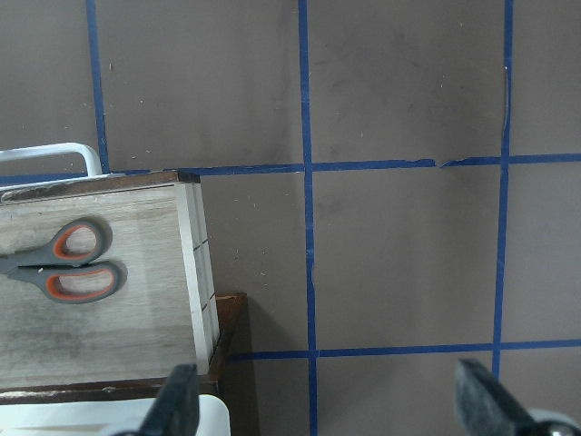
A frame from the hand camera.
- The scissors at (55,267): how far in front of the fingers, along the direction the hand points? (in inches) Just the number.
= 9.1
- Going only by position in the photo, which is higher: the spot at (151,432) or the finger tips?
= the finger tips
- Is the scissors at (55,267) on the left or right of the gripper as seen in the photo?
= left
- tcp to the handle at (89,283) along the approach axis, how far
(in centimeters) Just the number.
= 23.5
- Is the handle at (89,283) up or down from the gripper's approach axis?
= down
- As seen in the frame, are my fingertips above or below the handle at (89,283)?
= below
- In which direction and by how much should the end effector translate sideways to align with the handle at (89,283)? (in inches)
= left by 8.1
